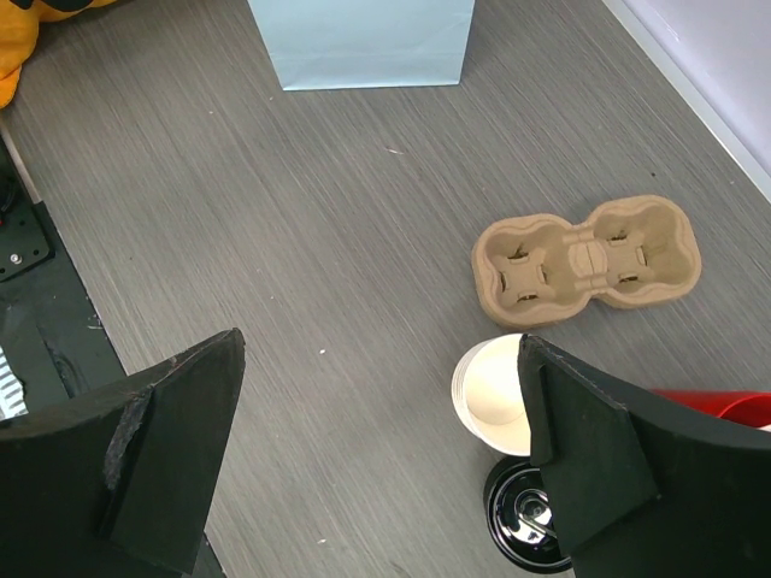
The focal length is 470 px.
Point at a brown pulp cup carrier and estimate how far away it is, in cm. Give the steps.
Position in the image: (539, 265)
Opposite edges: (476, 281), (694, 240)
Span in the image = sqrt((694 - 476)^2 + (281 - 240)^2) = 222 px
True span ≈ 21.7 cm
Depth = focal length * true span / span in the image = 470 * 21.7 / 222 = 45.9 cm
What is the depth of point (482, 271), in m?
0.447
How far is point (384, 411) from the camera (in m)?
0.486
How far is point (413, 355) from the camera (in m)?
0.497
